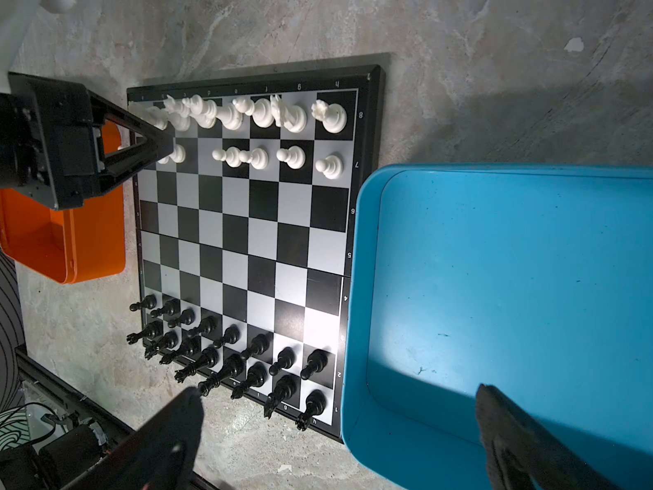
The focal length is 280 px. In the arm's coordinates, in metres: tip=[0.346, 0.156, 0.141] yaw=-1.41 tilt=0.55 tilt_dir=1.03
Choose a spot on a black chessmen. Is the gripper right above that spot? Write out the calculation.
Black chessmen: at (319, 359)
Going straight down, the gripper lands at: (407, 293)
Error right in the picture: about -0.068 m
Error up in the picture: about -0.057 m
Picture right, in the arm's axes = (cos(yaw), sin(yaw)) = (cos(-1.41), sin(-1.41)) = (0.160, -0.987)
Picture up, in the arm's axes = (-sin(yaw), cos(yaw)) = (0.987, 0.160)
Move = error right * picture right + error up * picture up = -0.068 * (0.160, -0.987) + (-0.057) * (0.987, 0.160) = (-0.067, 0.058) m
New position = tip + move = (0.346, 0.156) + (-0.067, 0.058) = (0.279, 0.214) m
Length of the move = sqrt((-0.067)^2 + 0.058^2) = 0.089 m
Lined up (within 0.02 m)? 0.089 >= 0.02, so no
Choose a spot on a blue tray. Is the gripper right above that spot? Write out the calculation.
Blue tray: at (533, 280)
Going straight down, the gripper lands at: (407, 293)
Error right in the picture: about 0.079 m
Error up in the picture: about 0.018 m
Picture right, in the arm's axes = (cos(yaw), sin(yaw)) = (cos(-1.41), sin(-1.41)) = (0.160, -0.987)
Picture up, in the arm's axes = (-sin(yaw), cos(yaw)) = (0.987, 0.160)
Move = error right * picture right + error up * picture up = 0.079 * (0.160, -0.987) + 0.018 * (0.987, 0.160) = (0.030, -0.075) m
New position = tip + move = (0.346, 0.156) + (0.030, -0.075) = (0.376, 0.081) m
Length of the move = sqrt(0.030^2 + (-0.075)^2) = 0.081 m
Lined up (within 0.02 m)? 0.081 >= 0.02, so no
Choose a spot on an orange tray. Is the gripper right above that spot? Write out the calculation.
Orange tray: at (67, 244)
Going straight down, the gripper lands at: (407, 293)
Error right in the picture: about -0.365 m
Error up in the picture: about 0.024 m
Picture right, in the arm's axes = (cos(yaw), sin(yaw)) = (cos(-1.41), sin(-1.41)) = (0.160, -0.987)
Picture up, in the arm's axes = (-sin(yaw), cos(yaw)) = (0.987, 0.160)
Move = error right * picture right + error up * picture up = -0.365 * (0.160, -0.987) + 0.024 * (0.987, 0.160) = (-0.035, 0.364) m
New position = tip + move = (0.346, 0.156) + (-0.035, 0.364) = (0.311, 0.520) m
Length of the move = sqrt((-0.035)^2 + 0.364^2) = 0.366 m
Lined up (within 0.02 m)? 0.366 >= 0.02, so no
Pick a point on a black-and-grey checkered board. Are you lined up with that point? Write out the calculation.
Black-and-grey checkered board: at (245, 239)
Going straight down, the gripper lands at: (407, 293)
Error right in the picture: about -0.144 m
Error up in the picture: about 0.035 m
Picture right, in the arm's axes = (cos(yaw), sin(yaw)) = (cos(-1.41), sin(-1.41)) = (0.160, -0.987)
Picture up, in the arm's axes = (-sin(yaw), cos(yaw)) = (0.987, 0.160)
Move = error right * picture right + error up * picture up = -0.144 * (0.160, -0.987) + 0.035 * (0.987, 0.160) = (0.012, 0.148) m
New position = tip + move = (0.346, 0.156) + (0.012, 0.148) = (0.358, 0.304) m
Length of the move = sqrt(0.012^2 + 0.148^2) = 0.148 m
Lined up (within 0.02 m)? 0.148 >= 0.02, so no
